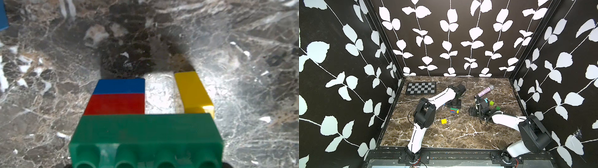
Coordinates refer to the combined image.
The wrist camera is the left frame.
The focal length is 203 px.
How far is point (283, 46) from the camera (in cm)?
13.4
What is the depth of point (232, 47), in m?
0.135
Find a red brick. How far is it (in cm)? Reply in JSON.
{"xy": [115, 103], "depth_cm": 10.9}
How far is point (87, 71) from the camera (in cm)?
14.1
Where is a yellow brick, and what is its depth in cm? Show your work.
Location: (191, 88)
Opposite edges: (181, 100), (207, 92)
Span in the image = sqrt((207 - 181)**2 + (100 - 92)**2) = 27 px
True span ~ 1.6 cm
Depth = focal length * true span / span in the image = 203 * 1.6 / 27 = 12.0 cm
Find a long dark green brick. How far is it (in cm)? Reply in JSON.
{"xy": [146, 133], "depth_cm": 8.6}
